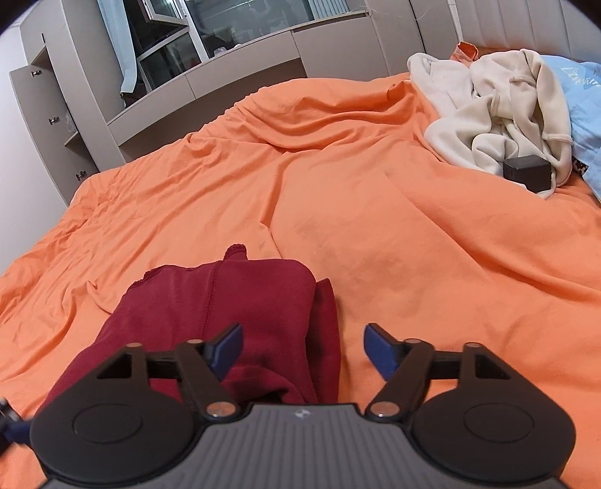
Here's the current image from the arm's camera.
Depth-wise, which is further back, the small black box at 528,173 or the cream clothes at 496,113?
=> cream clothes
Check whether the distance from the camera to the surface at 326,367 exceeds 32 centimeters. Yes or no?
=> No.
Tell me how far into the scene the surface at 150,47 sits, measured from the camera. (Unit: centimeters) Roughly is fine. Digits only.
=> 161
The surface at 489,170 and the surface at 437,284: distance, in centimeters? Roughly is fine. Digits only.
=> 21
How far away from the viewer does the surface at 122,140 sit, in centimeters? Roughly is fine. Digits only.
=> 153
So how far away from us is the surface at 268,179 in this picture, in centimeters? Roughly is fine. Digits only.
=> 47
